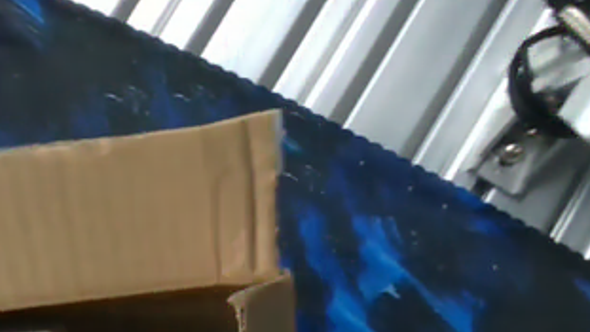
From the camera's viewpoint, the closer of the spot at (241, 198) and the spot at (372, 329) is the spot at (241, 198).
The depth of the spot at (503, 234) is 17.3 inches.
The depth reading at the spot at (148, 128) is 16.6 inches.
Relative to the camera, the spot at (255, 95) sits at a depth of 16.8 inches.
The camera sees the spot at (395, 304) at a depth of 16.9 inches.
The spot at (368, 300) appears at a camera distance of 16.8 inches.
